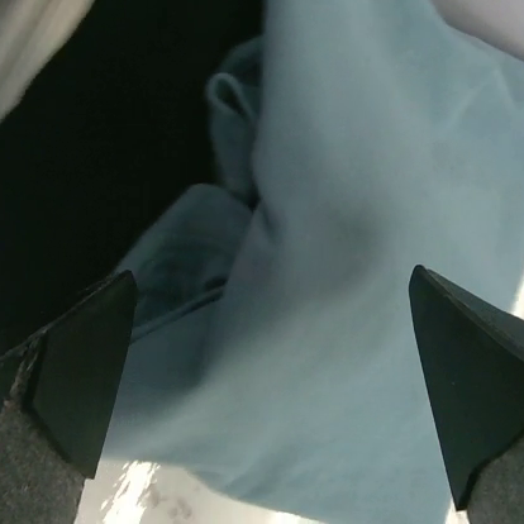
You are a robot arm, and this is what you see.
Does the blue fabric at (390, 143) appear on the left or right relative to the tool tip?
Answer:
right
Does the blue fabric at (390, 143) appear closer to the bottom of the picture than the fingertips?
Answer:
no
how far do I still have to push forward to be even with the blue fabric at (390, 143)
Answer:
66 millimeters
